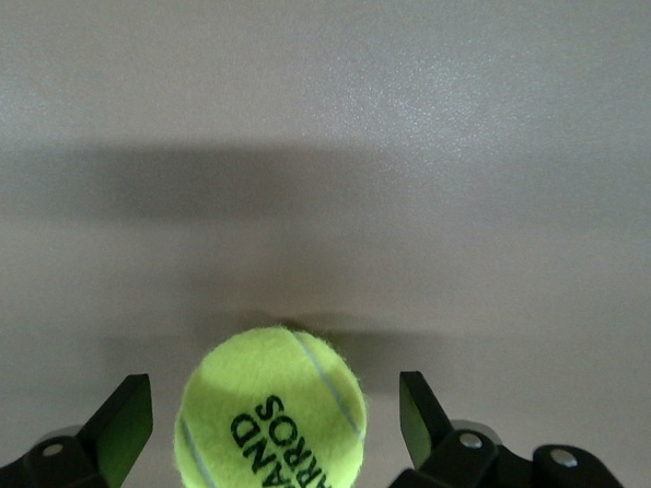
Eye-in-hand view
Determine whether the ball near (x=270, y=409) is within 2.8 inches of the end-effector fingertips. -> Yes
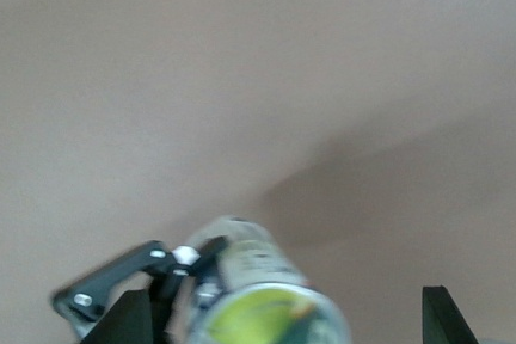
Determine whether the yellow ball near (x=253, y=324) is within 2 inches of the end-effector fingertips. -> No
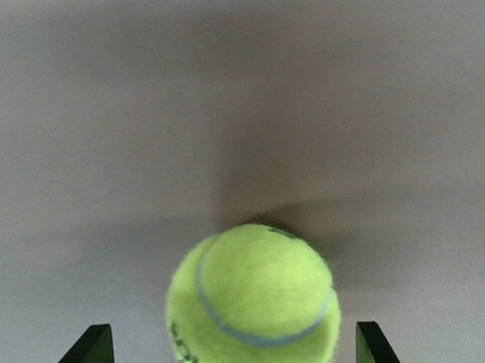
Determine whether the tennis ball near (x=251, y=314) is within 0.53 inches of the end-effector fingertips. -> No
